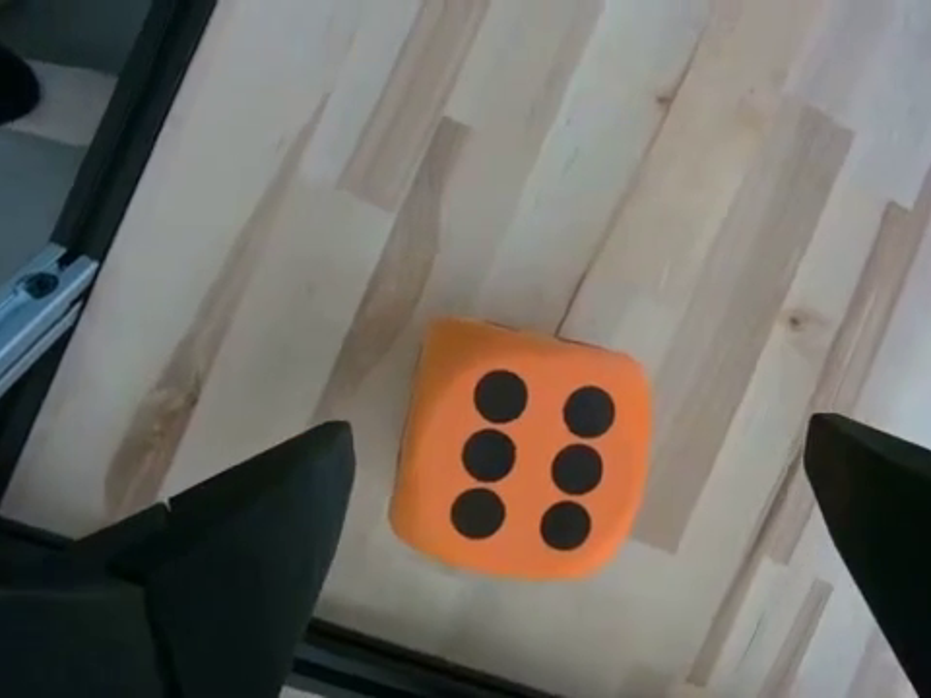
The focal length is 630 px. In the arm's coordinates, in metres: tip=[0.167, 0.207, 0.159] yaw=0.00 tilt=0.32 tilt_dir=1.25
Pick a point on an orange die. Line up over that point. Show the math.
Orange die: at (528, 425)
Going straight down, the gripper lands at: (539, 387)
Gap right in the picture ≈ -0.003 m
Gap up in the picture ≈ -0.012 m
Picture right, in the arm's axes = (cos(yaw), sin(yaw)) = (cos(0.00), sin(0.00)) = (1.000, 0.000)
Picture up, in the arm's axes = (-sin(yaw), cos(yaw)) = (0.000, 1.000)
Move = gap right × picture right + gap up × picture up = -0.003 × (1.000, 0.000) + (-0.012) × (0.000, 1.000) = (-0.003, -0.012) m
Target = tip + move = (0.167, 0.207) + (-0.003, -0.012) = (0.164, 0.195) m
Distance to move = √((-0.003)² + (-0.012)²) = 0.012 m
Lined up to begin with (within 0.02 m)? 0.012 < 0.02, so yes
